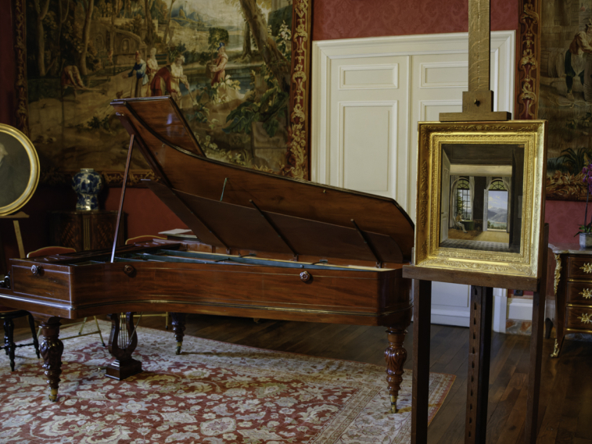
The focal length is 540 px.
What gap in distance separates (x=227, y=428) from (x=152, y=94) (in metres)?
4.04

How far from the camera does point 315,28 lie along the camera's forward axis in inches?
209

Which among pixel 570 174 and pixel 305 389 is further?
pixel 570 174

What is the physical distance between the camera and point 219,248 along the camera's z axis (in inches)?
150

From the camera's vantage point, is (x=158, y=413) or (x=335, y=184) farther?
(x=335, y=184)

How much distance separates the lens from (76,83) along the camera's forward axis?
614 centimetres

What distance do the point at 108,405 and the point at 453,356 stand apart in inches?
97.0

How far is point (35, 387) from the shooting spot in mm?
3548

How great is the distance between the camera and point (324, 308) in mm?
2938

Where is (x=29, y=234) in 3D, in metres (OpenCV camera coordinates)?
(-2.84, 0.13, 5.96)

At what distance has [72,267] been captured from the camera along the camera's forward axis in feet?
9.81

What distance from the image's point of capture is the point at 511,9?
4576 millimetres

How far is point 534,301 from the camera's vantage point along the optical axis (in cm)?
171

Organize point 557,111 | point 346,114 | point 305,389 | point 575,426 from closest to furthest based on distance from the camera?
point 575,426, point 305,389, point 557,111, point 346,114

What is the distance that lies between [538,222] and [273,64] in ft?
13.6

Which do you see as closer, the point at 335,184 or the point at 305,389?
the point at 305,389

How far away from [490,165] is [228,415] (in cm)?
212

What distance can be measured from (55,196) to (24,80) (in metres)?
1.29

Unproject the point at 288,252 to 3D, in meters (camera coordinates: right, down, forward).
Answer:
(-0.04, 0.20, 3.51)

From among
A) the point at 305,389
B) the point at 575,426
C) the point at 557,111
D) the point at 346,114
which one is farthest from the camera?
the point at 346,114

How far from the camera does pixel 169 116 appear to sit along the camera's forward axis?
3.07 metres

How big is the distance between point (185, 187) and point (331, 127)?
229cm

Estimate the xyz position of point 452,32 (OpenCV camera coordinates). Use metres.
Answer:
(1.43, -1.73, 4.81)
